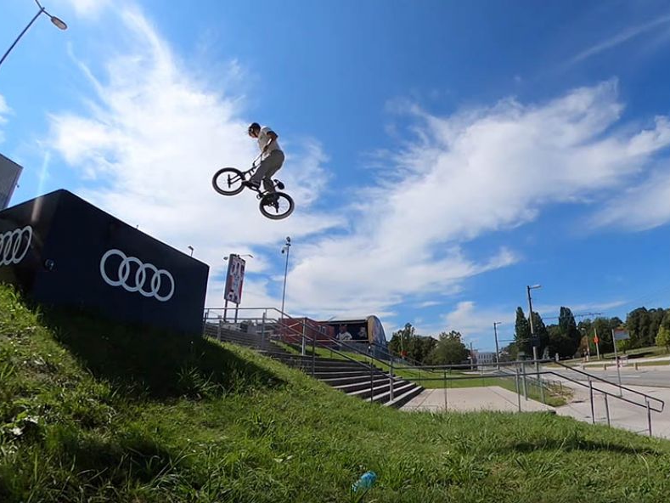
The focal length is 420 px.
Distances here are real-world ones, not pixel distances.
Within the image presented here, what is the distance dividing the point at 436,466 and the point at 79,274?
616 centimetres

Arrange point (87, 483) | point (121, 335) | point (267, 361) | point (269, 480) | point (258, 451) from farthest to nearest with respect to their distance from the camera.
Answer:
point (267, 361), point (121, 335), point (258, 451), point (269, 480), point (87, 483)

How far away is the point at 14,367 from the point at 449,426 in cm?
596

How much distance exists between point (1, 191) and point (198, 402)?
5745cm

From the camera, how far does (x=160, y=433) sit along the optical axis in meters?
3.81

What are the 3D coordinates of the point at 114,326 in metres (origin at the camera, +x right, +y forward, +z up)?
(-3.42, 6.71, -1.17)

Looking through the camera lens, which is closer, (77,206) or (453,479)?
(453,479)

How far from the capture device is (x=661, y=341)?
66.7 metres

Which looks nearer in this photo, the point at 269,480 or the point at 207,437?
the point at 269,480

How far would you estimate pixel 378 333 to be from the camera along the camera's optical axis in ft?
187

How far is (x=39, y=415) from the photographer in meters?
3.42

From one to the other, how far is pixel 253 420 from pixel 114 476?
6.77 feet

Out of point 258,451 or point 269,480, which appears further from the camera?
point 258,451

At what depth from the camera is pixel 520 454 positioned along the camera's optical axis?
15.1 ft

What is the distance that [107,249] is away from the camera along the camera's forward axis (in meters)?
7.55

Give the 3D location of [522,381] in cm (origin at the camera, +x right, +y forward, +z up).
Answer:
(660, 1453, -455)

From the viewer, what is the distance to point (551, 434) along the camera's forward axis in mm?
5465

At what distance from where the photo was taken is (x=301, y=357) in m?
13.3

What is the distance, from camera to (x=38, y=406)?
11.6 ft

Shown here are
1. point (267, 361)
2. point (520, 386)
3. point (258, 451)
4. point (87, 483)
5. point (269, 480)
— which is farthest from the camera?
point (520, 386)

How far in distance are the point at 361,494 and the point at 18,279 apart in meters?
6.27

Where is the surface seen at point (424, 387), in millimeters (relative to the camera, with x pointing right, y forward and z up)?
(4504, 21029, -6860)

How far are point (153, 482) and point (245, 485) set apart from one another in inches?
25.3
